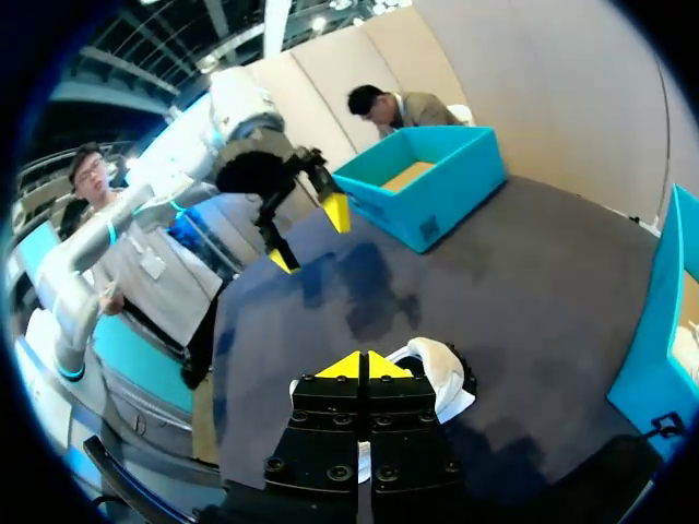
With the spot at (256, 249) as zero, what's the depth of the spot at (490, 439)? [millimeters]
-1890

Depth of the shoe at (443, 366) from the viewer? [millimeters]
187

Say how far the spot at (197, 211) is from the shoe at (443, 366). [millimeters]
2292

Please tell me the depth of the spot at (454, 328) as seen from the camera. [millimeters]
307

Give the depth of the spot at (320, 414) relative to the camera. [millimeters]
71

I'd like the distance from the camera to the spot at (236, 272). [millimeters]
2004

